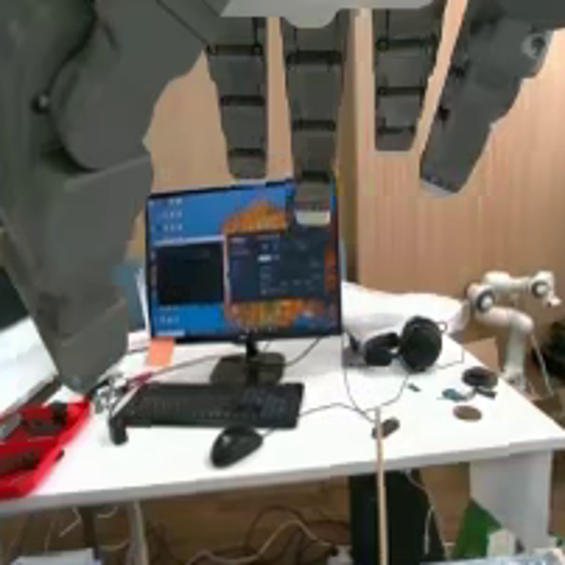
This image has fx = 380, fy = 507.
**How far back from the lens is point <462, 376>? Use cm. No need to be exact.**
94 centimetres

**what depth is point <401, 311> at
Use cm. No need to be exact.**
110 centimetres

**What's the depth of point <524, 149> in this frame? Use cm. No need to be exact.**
256 centimetres

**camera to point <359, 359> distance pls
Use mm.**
1086 millimetres

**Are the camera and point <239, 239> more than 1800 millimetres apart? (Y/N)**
N

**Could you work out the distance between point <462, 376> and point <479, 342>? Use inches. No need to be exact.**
52 inches

